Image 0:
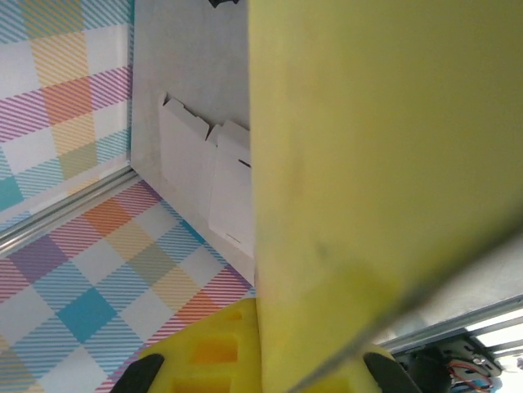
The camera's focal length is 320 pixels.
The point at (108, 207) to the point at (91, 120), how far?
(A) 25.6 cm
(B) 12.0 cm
(A) 25.6 cm
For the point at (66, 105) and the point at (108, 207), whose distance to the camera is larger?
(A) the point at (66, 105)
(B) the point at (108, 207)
(B) the point at (108, 207)
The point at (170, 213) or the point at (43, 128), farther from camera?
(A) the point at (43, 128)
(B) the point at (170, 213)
(B) the point at (170, 213)
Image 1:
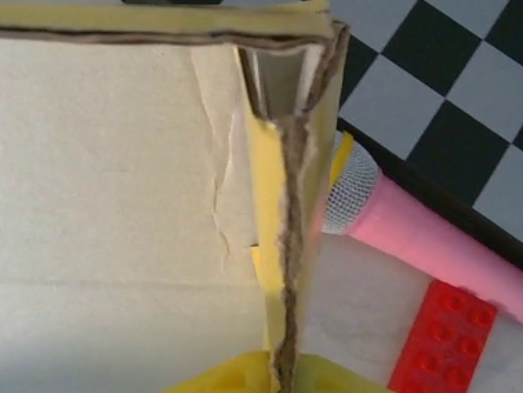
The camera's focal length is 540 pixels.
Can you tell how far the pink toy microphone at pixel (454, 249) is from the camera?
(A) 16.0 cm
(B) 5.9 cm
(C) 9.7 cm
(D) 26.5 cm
(D) 26.5 cm
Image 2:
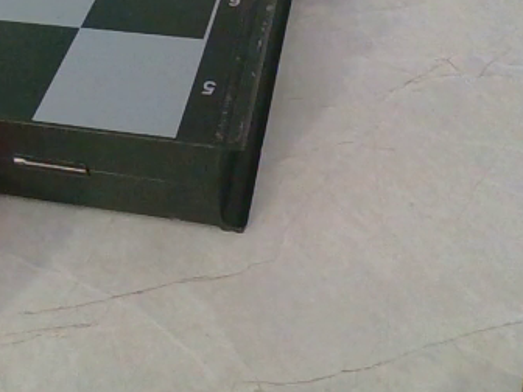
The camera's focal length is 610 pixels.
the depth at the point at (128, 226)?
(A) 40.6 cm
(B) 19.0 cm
(B) 19.0 cm
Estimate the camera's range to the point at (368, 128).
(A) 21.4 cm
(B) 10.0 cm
(A) 21.4 cm
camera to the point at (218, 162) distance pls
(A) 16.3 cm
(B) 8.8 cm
(A) 16.3 cm
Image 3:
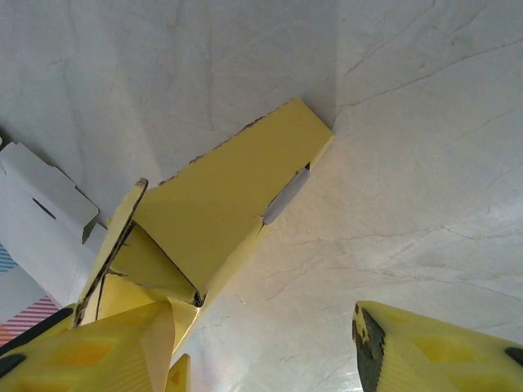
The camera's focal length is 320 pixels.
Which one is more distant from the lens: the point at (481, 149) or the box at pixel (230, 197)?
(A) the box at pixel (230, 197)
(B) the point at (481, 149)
(B) the point at (481, 149)
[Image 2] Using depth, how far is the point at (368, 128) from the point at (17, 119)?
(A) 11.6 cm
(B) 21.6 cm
(A) 11.6 cm
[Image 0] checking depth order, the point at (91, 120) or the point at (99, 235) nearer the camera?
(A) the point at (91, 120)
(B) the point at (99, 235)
(A) the point at (91, 120)
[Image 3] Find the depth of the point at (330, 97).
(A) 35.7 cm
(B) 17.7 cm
(B) 17.7 cm
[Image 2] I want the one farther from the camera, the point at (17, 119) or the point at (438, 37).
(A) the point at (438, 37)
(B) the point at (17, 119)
(A) the point at (438, 37)
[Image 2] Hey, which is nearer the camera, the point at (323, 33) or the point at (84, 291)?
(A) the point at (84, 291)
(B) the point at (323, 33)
(A) the point at (84, 291)
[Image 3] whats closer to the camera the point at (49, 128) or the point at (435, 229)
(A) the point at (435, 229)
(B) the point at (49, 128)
(A) the point at (435, 229)
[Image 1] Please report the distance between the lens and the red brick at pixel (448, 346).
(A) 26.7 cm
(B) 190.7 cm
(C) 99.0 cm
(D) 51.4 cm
(A) 26.7 cm
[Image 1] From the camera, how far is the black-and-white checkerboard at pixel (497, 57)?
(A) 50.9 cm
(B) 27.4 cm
(B) 27.4 cm
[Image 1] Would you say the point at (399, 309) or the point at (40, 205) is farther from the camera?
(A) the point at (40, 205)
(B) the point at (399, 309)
(B) the point at (399, 309)
